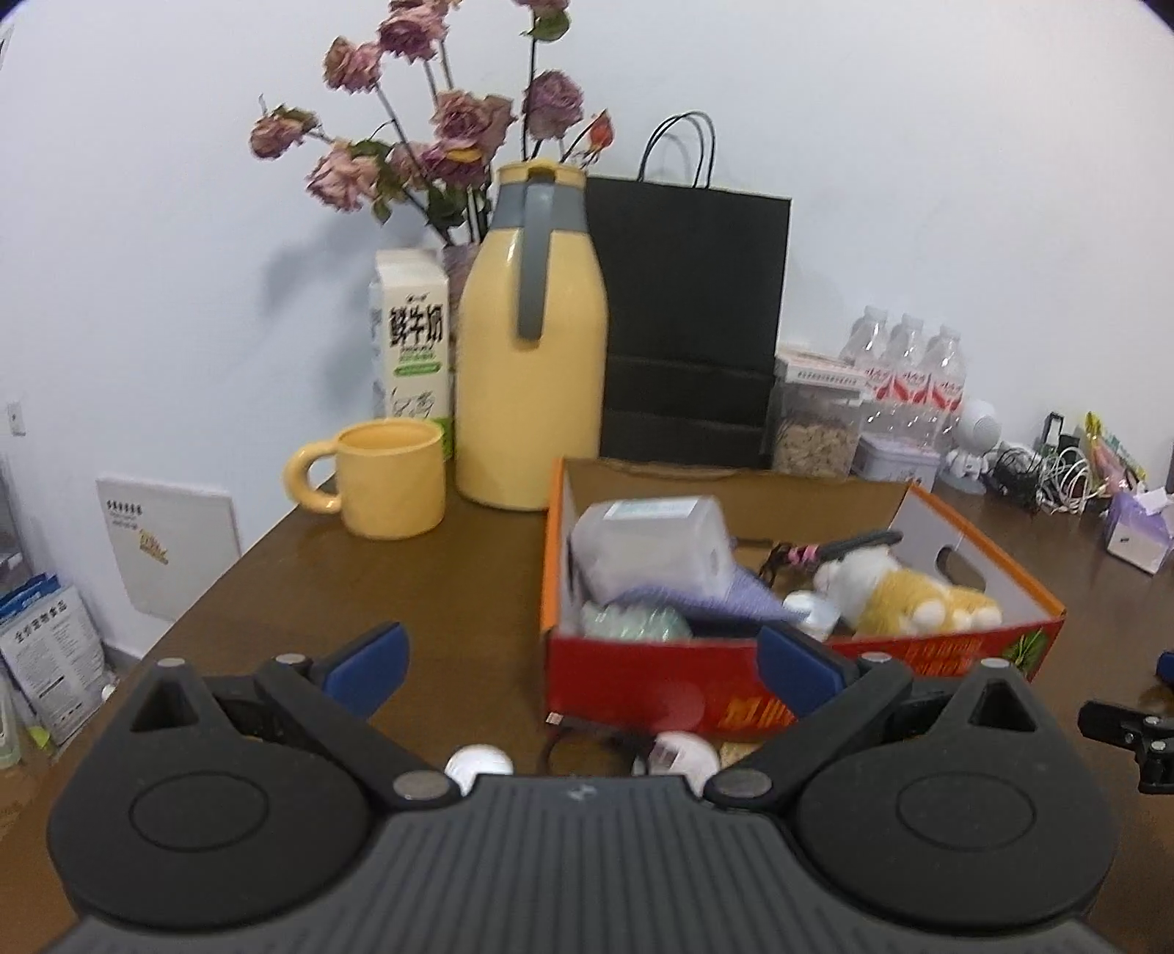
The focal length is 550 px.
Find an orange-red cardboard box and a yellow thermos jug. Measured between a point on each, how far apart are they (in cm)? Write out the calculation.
Orange-red cardboard box: pixel (695, 684), depth ≈ 23.5 cm
Yellow thermos jug: pixel (532, 343), depth ≈ 43.7 cm
Offset across the image ≈ 22.8 cm
Depth offset = 43.7 − 23.5 = 20.2 cm
Distance = √(offset across the image² + depth offset²) = √(22.8² + 20.2²) = 30.5 cm
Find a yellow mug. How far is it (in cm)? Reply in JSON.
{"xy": [389, 465], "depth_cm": 40.7}
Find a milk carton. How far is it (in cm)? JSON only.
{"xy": [409, 289], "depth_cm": 51.2}
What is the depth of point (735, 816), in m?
0.054
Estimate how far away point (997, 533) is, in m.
0.525
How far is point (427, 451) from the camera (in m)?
0.425
